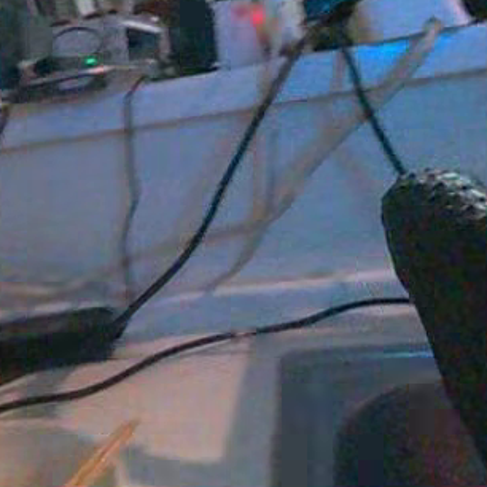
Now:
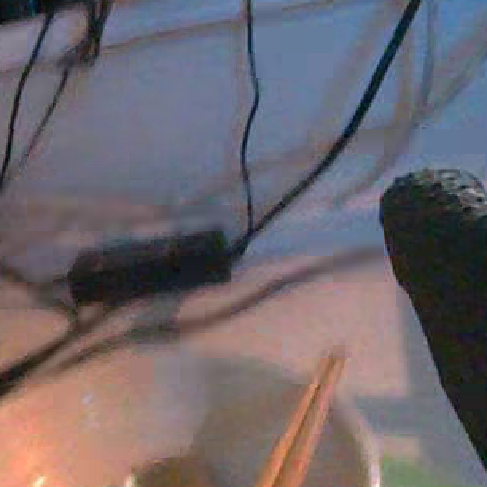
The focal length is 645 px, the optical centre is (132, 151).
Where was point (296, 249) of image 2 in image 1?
[169, 328]
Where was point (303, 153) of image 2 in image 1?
[173, 246]
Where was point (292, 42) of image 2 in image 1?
[163, 153]
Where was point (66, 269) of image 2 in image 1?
out of view
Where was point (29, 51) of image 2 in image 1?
out of view
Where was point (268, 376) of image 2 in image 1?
[80, 442]
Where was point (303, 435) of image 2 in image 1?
out of view
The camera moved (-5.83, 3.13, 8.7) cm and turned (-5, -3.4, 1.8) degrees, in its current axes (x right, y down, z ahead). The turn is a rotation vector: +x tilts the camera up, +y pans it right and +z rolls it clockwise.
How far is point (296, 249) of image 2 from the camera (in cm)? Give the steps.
Match in image 1: (169, 328)
Lens distortion: small
Without the rotation = (169, 328) rotated by (5, 3.4, -1.8) degrees = (211, 268)
Disparity in x = 211 − 296 = -85 px
Pixels from centre = 211 − 132 = 79 px
Depth = (focal length × move right − pixels from centre × move ahead) / disparity = (645 × (-5.83) − 79 × 8.7) / (-85) = (-3760.35 − 687.3) / (-85) = -4447.65 / (-85) = 52.3 cm
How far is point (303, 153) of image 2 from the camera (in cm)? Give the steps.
Match in image 1: (173, 246)
Lens distortion: small
Without the rotation = (173, 246) rotated by (5, 3.4, -1.8) degrees = (213, 188)
Disparity in x = 213 − 303 = -90 px
Pixels from centre = 213 − 132 = 81 px
Depth = (focal length × move right − pixels from centre × move ahead) / disparity = (645 × (-5.83) − 81 × 8.7) / (-90) = (-3760.35 − 704.7) / (-90) = -4465.05 / (-90) = 49.6 cm
